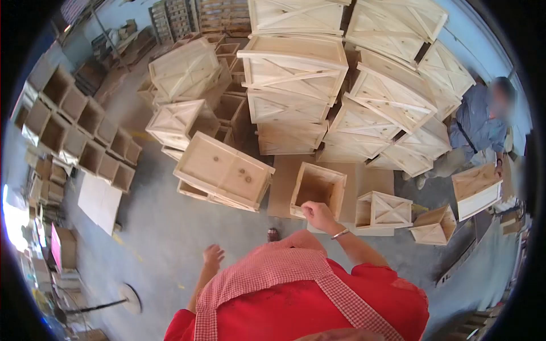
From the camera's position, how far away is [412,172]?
1.049m

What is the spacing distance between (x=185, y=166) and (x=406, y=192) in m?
1.830

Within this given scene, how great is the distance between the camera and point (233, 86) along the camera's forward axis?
140.8 cm

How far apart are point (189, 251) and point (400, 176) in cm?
206.2

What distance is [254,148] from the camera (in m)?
1.582

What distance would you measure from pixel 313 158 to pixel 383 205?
2.184 feet

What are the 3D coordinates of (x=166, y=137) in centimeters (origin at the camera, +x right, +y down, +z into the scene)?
(-63.1, -22.0, 91.8)

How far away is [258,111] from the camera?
3.046 feet

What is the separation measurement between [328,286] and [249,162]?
66.1 cm

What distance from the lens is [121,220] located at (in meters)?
1.194

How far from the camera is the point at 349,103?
0.726 metres

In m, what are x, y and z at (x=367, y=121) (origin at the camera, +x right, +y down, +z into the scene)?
(0.523, -0.277, 0.801)

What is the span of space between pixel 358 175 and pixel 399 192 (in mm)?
533

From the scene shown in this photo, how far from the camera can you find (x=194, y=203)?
4.507 ft

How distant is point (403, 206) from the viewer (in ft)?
3.297

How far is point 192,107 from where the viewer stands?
2.896ft

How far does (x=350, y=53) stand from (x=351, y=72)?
0.367ft

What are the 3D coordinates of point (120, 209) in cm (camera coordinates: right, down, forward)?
(-147.1, 35.1, 123.1)
